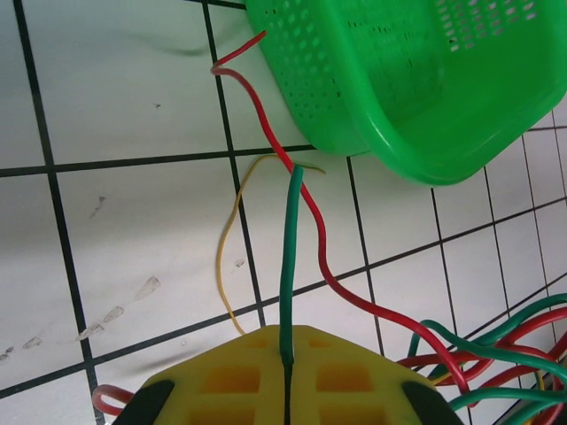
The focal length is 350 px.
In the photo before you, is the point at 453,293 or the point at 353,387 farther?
the point at 453,293

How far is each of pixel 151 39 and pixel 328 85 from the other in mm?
107

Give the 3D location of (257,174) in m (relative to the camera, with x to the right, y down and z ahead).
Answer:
(-0.016, -0.026, 0.235)

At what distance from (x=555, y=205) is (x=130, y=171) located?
20.95 inches

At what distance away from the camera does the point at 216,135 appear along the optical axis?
0.221 m

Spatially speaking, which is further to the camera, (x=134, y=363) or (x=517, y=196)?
(x=517, y=196)

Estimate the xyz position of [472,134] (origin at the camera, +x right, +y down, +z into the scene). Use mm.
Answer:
(121, -51, 220)

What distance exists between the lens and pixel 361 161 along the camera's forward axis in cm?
28.6

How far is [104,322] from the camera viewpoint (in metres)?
0.181

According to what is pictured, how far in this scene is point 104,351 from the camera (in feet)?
0.592

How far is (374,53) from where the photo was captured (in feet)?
0.978

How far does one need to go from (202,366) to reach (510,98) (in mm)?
304

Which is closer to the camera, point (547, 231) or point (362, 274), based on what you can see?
point (362, 274)

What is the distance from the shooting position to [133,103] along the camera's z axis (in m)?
0.196

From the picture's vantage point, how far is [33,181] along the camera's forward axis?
16.9 centimetres

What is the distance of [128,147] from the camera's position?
0.635 feet

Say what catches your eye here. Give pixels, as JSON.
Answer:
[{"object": "red cable", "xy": [267, 132]}, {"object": "green cable", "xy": [290, 266]}, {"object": "yellow cable", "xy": [220, 257]}]

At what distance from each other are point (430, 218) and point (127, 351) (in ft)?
0.892
